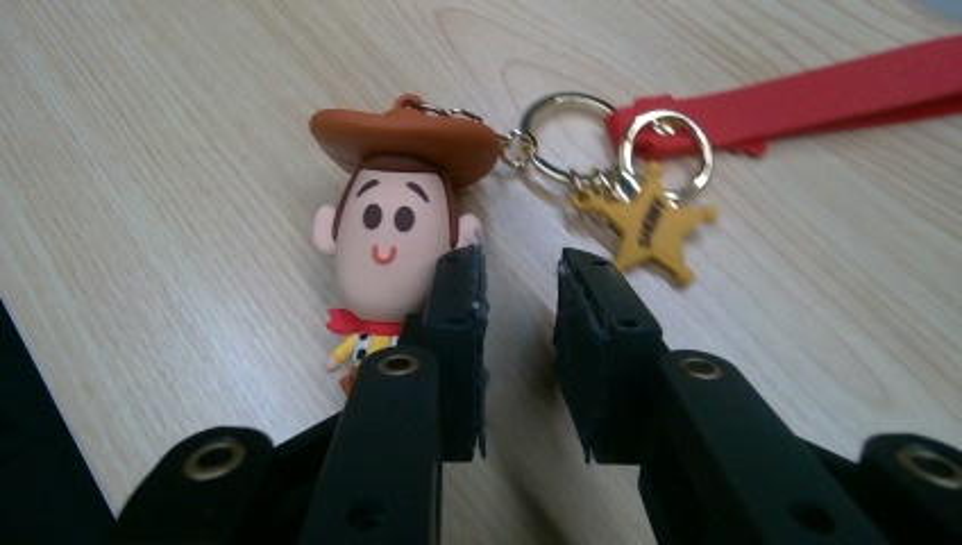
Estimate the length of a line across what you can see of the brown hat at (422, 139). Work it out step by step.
Actual size ≈ 3.4 cm
Edges: (311, 123), (499, 151)
Apparent size = √((499 − 311)² + (151 − 123)²) = 190 px
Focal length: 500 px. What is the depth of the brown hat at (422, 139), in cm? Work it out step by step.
Depth = focal length × actual size ÷ apparent size = 500 × 3.4 ÷ 190 = 8.9 cm
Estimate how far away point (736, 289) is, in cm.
11.6
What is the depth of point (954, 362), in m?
0.109
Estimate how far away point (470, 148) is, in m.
0.090
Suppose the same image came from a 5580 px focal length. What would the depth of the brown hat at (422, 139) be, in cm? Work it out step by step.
Depth = focal length × actual size ÷ apparent size = 5580 × 3.4 ÷ 190 = 99.9 cm
